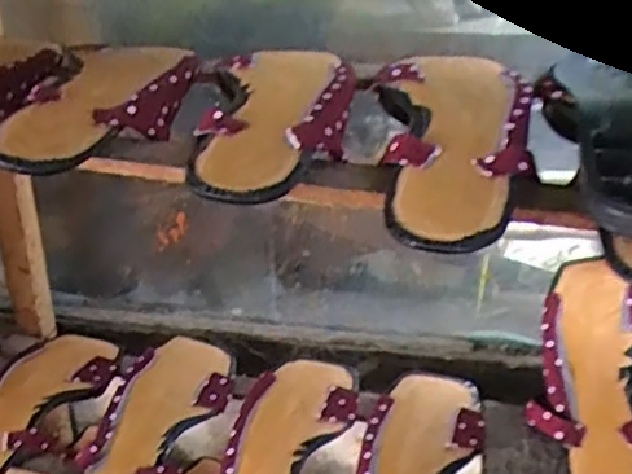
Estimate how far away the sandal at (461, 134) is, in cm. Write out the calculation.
Opposite edges: (455, 55), (455, 253)
Physical span ≈ 11.6 cm
Span in the image = 253 - 55 = 198 px
Focal length ≈ 750 px
Distance = focal length · physical span / span in the image = 750 · 11.6 / 198 = 43.9 cm
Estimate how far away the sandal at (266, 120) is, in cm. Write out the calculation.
Opposite edges: (191, 187), (351, 70)
Physical span ≈ 12.2 cm
Span in the image = √((351 - 191)² + (187 - 70)²) = 198 px
Distance = focal length · physical span / span in the image = 750 · 12.2 / 198 = 46.2 cm
